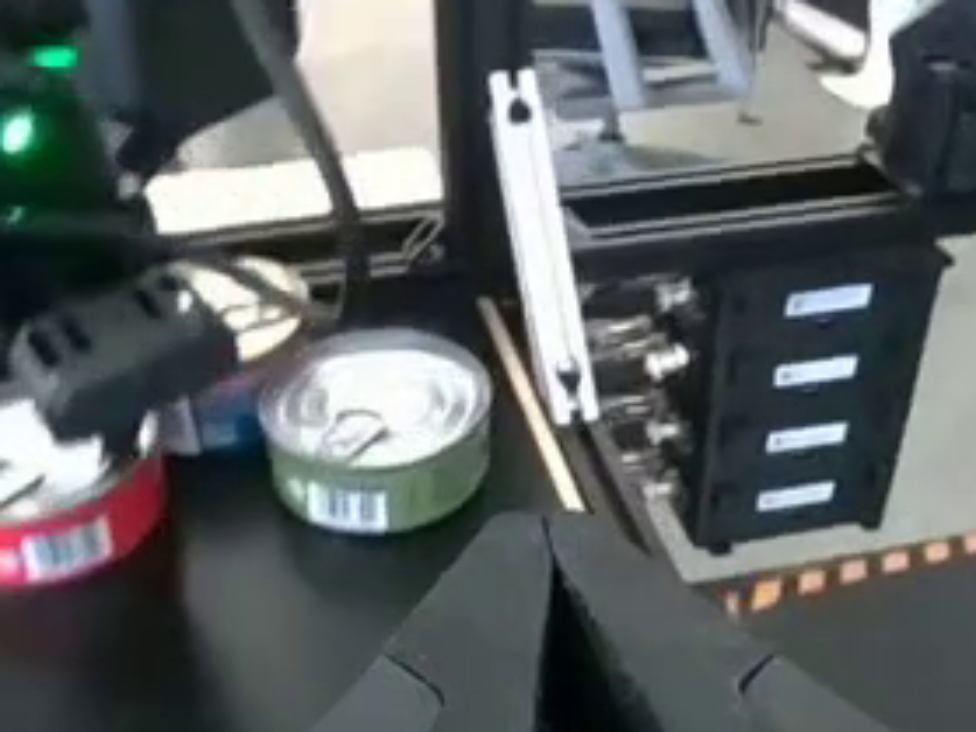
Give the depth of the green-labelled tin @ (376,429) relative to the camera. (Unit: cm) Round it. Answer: It's roughly 42 cm from the lens.
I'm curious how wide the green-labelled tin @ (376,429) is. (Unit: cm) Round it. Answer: I'd estimate 8 cm.
